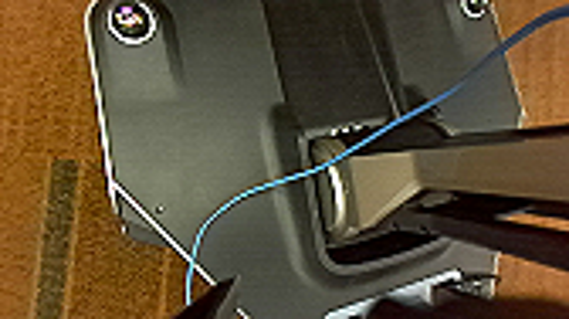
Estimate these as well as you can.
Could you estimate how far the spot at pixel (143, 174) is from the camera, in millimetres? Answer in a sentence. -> The camera is separated from the spot at pixel (143, 174) by 369 mm.
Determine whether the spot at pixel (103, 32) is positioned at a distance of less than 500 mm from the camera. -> yep
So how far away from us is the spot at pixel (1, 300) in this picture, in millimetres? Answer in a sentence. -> Measured from the camera, the spot at pixel (1, 300) is 578 mm away.
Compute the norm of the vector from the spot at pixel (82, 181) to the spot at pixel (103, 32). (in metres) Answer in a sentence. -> A straight line from the spot at pixel (82, 181) to the spot at pixel (103, 32) would be 0.356 m long.
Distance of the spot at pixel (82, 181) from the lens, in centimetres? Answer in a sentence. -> Measured from the camera, the spot at pixel (82, 181) is 61.0 cm away.
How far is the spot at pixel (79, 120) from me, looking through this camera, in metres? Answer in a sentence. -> The spot at pixel (79, 120) lies at roughly 0.611 m from the camera.
